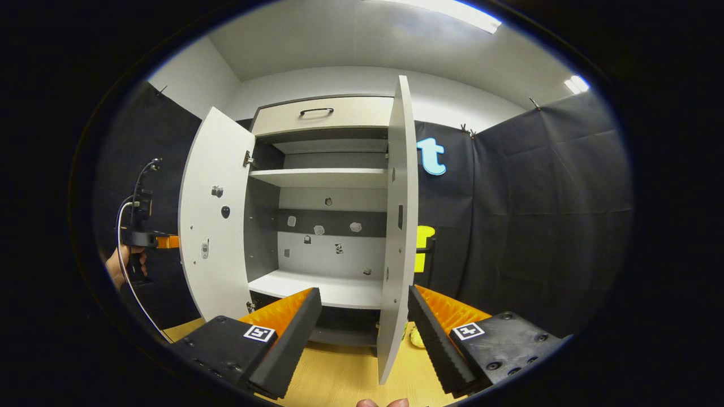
- which nearer the spot at (290,124) or the spot at (403,163): the spot at (403,163)
- far object the spot at (297,285) vs the spot at (231,173): the spot at (297,285)
- farther target (the spot at (487,291), the spot at (245,134)): the spot at (487,291)
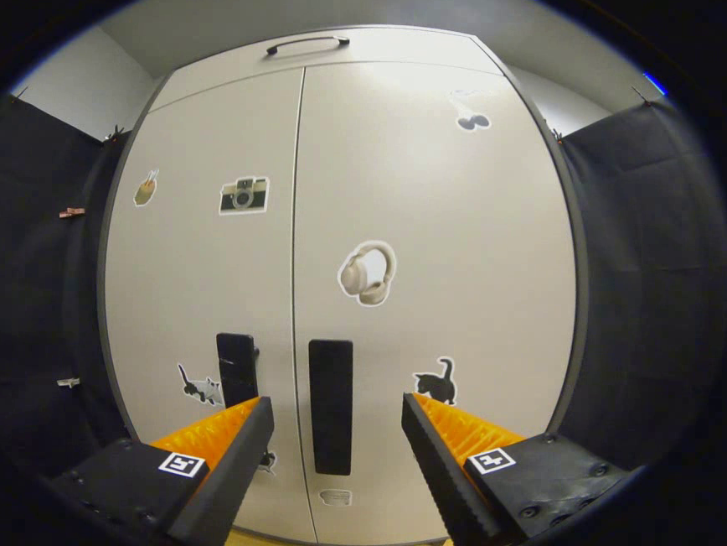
- which nearer the spot at (205,444) or the spot at (219,341): the spot at (205,444)
